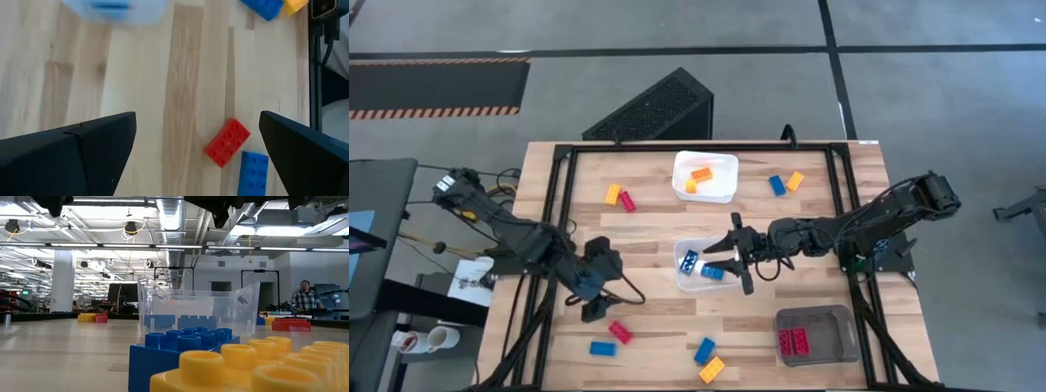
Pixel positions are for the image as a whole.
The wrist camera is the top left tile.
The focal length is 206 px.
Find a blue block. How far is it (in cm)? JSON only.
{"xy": [253, 173], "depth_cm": 28.7}
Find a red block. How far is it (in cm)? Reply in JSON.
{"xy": [227, 143], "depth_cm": 28.7}
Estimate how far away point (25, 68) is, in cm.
27.8
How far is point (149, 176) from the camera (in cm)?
28.3
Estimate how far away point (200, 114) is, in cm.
30.6
